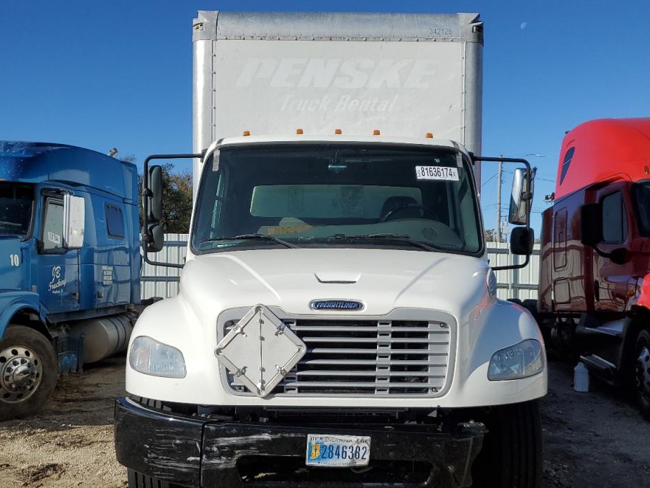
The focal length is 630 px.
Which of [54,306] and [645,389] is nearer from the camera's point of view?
[645,389]

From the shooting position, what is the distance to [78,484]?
4.34 metres

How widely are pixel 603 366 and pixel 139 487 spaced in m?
5.69

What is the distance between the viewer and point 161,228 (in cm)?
487

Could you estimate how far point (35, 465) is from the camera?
478 centimetres

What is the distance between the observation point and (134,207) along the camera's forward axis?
10.1 m

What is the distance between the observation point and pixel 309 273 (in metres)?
3.35

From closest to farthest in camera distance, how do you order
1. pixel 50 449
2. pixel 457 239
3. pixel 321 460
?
pixel 321 460 → pixel 457 239 → pixel 50 449

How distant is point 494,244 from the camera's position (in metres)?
17.5

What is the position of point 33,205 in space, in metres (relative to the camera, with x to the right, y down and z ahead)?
(-3.23, -0.42, 7.14)

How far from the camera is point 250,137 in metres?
4.67

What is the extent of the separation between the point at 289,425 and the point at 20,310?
467cm

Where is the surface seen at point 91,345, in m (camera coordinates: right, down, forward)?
(-3.19, 1.39, 8.67)

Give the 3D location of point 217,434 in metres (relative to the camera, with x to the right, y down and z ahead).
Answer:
(-0.51, 0.90, 2.94)

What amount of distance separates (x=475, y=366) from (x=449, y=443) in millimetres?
414

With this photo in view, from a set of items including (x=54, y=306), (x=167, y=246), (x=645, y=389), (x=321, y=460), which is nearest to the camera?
(x=321, y=460)

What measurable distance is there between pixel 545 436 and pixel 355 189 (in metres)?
2.95

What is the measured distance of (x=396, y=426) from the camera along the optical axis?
2995mm

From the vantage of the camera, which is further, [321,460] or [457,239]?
[457,239]

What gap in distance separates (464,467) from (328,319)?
3.14 feet

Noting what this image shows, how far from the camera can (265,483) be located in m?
3.00

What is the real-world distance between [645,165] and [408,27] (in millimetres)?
3152
